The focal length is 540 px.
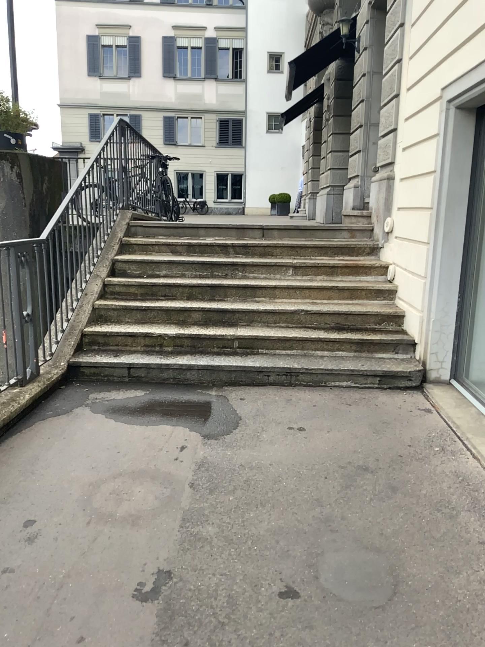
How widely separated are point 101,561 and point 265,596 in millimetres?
663

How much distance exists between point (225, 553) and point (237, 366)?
84.6 inches

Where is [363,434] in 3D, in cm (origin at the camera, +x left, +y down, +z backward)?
(-76, 74, -333)

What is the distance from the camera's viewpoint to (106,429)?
333 centimetres

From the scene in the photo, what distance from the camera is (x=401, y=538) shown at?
89.5 inches

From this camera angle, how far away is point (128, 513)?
8.05ft

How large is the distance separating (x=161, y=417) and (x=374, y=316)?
230cm

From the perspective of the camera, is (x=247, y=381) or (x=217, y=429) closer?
(x=217, y=429)

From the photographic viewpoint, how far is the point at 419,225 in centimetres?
454

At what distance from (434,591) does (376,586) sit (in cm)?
21

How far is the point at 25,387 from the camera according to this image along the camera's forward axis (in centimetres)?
366

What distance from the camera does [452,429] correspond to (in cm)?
339

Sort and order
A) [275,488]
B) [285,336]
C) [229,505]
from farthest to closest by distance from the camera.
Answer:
[285,336] > [275,488] > [229,505]

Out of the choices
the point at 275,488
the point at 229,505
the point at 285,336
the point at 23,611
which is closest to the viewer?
the point at 23,611

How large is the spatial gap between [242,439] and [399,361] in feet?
5.48

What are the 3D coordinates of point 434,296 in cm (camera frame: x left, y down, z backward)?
(-152, -16, -423)

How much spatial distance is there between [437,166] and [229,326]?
7.04ft

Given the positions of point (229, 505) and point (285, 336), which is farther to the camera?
point (285, 336)

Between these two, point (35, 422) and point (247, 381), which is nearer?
point (35, 422)

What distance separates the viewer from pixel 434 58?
13.8 feet

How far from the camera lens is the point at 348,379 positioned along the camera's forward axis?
4.30 m

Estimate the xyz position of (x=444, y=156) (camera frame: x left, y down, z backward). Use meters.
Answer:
(-1.52, -1.20, -4.02)

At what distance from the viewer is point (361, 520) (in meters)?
2.40
